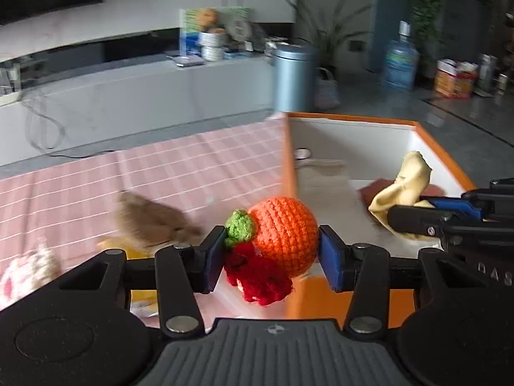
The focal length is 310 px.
To keep the brown plush from colliding with the orange crocheted fruit at (284, 233), which sideways direction in the image should it not be moved, right or left? Answer: right
Which border of the frame, left or right, lies nearest the brown plush? Answer: left
Imagine walking toward the camera from a point far beyond both objects along its line of sight. Which would you reach first, the brown plush or the orange crocheted fruit at (284, 233)? Answer: the brown plush
Would the part of the orange box at (358, 122) be in the half of this photo touching the neighbouring image if the neighbour went on the right? Answer: yes
Is more or less of the orange box at (358, 122) found on the photo's right half than on its left half? Answer: more
